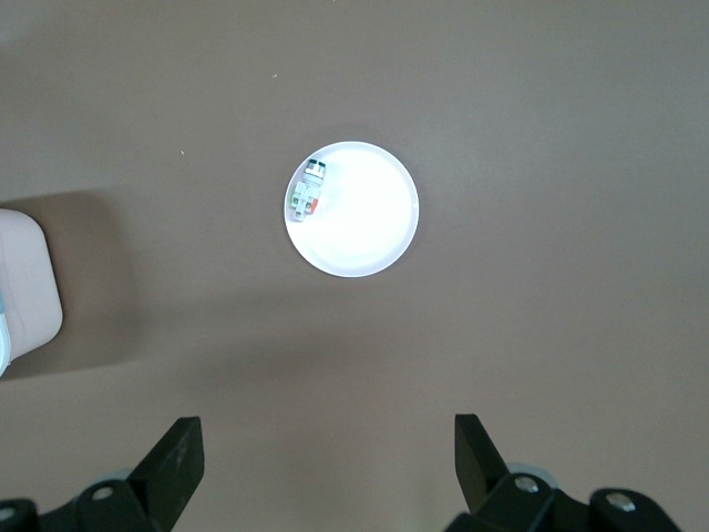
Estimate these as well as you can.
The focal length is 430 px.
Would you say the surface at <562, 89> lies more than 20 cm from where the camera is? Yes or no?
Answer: Yes
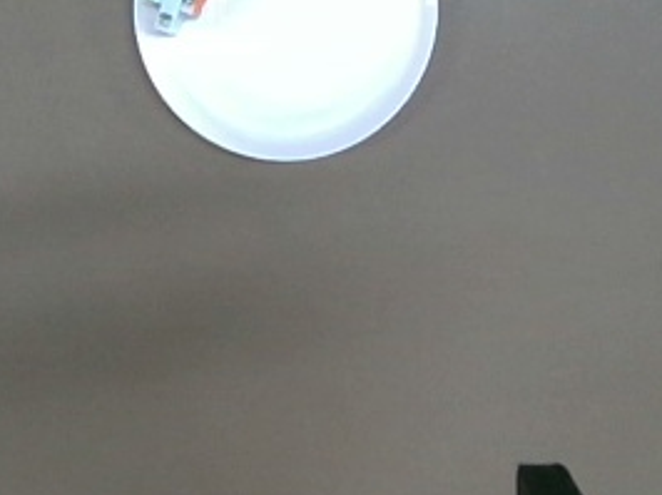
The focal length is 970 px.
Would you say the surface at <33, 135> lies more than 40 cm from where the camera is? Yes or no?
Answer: Yes
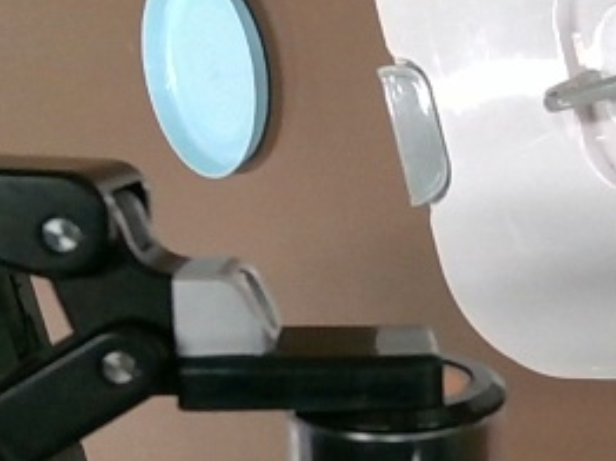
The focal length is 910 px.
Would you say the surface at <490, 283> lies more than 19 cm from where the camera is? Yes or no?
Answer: Yes
